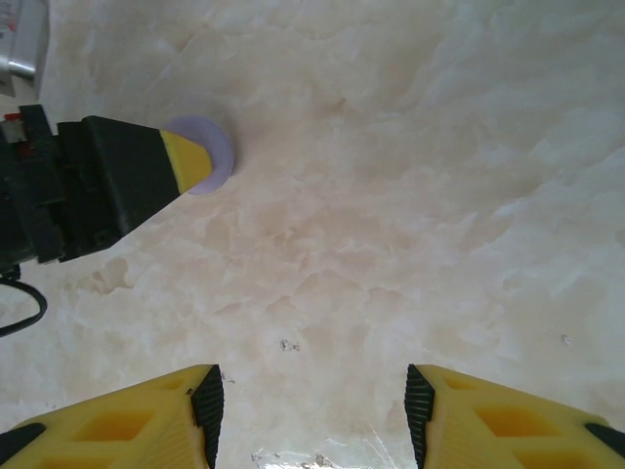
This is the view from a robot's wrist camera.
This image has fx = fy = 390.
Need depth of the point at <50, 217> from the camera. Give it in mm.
160
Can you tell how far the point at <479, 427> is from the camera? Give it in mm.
62
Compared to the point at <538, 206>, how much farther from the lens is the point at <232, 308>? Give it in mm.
66
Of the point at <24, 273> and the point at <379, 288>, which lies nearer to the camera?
point at <379, 288>
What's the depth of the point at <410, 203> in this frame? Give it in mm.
219
